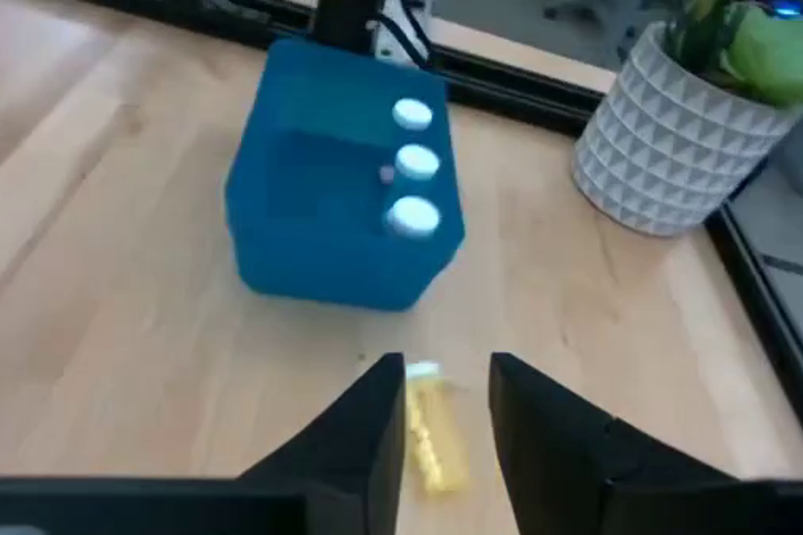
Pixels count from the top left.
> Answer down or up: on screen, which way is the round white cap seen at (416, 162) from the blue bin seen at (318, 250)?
up
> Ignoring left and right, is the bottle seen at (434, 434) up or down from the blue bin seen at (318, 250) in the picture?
down
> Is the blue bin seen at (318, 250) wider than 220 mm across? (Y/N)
N
